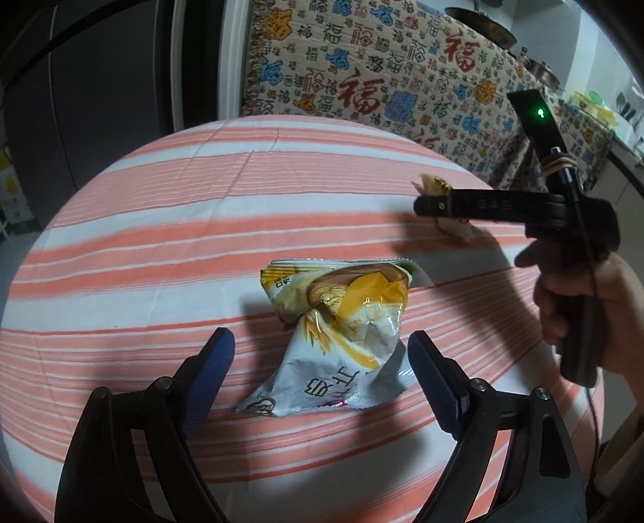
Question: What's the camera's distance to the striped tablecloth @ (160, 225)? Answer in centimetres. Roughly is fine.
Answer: 16

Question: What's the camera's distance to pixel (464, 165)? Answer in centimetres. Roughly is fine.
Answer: 72

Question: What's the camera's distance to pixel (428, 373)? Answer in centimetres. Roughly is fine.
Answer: 9

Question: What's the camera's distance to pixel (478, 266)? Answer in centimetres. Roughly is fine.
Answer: 19

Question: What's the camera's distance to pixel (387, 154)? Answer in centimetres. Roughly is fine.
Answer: 30

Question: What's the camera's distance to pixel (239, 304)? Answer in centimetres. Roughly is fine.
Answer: 13

